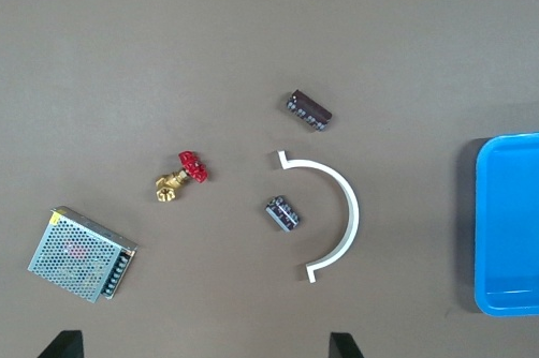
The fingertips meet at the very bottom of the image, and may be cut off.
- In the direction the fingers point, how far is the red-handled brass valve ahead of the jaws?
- ~41.0 centimeters
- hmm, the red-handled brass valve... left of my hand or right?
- left
